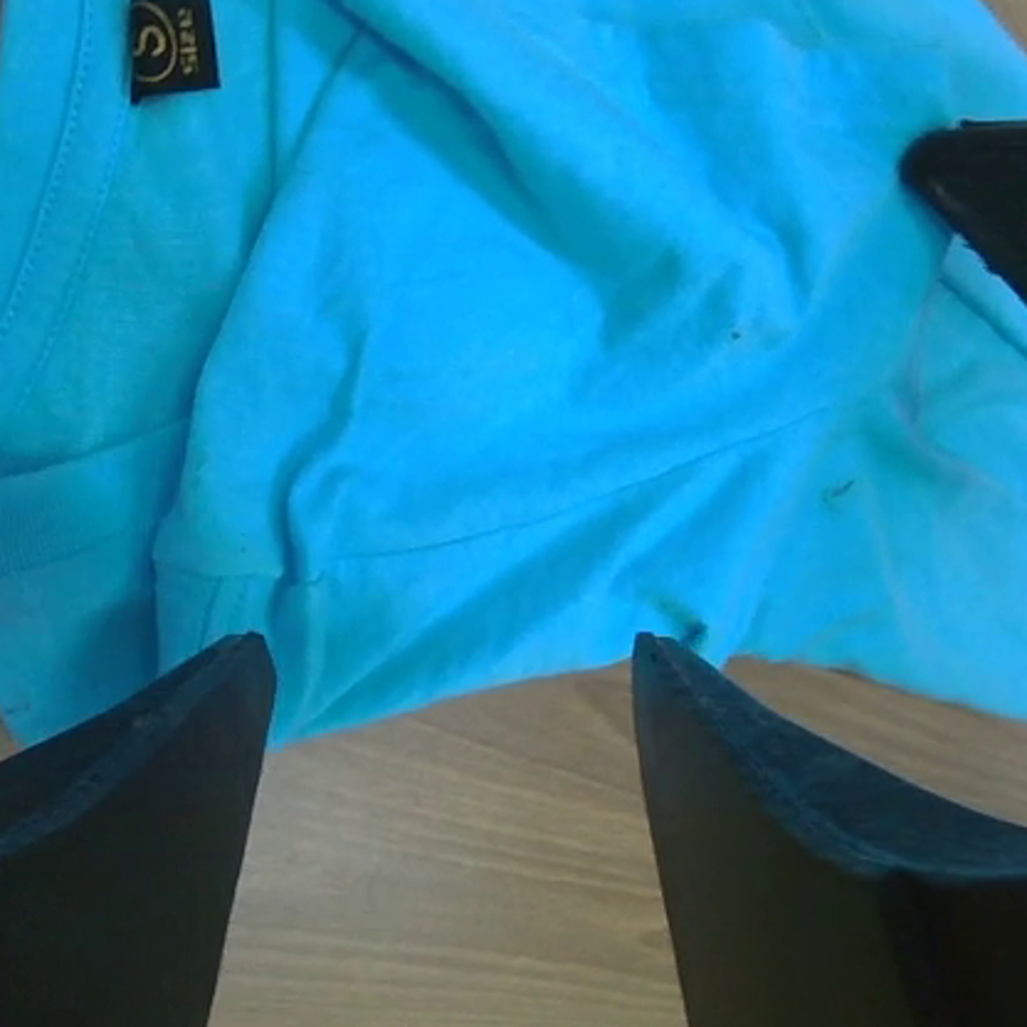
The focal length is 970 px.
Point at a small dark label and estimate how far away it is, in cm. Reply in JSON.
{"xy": [171, 23], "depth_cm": 17.4}
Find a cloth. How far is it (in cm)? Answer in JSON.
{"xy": [490, 339], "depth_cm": 22.3}
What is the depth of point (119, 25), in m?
0.172
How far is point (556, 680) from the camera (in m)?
0.267
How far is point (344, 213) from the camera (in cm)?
19.8
